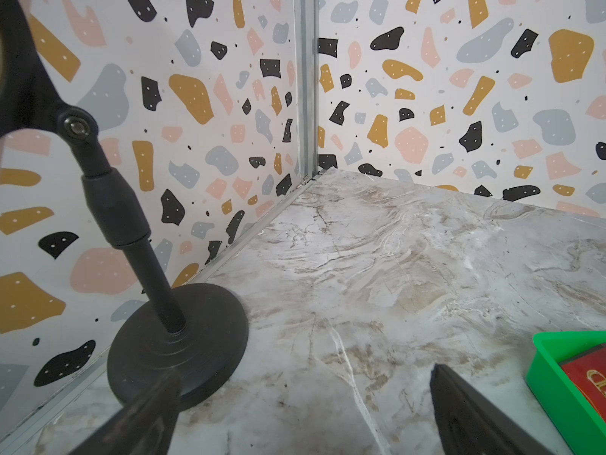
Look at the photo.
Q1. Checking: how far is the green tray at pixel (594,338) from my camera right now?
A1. About 18.4 cm.

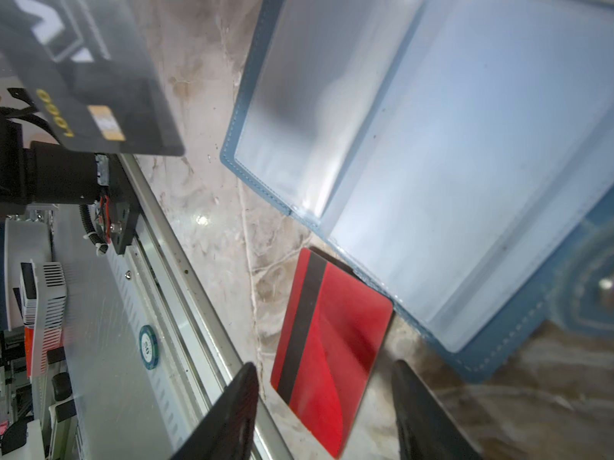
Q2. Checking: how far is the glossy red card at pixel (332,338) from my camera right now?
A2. About 12.5 cm.

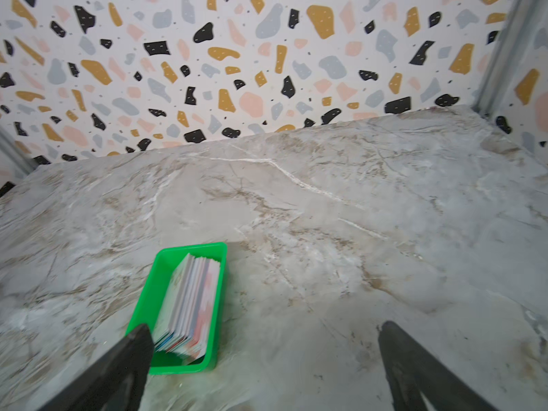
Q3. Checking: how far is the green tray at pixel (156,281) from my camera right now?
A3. About 27.9 cm.

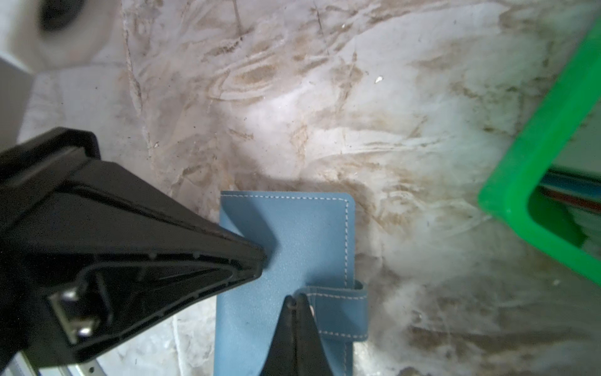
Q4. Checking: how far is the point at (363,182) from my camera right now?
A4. About 11.4 cm.

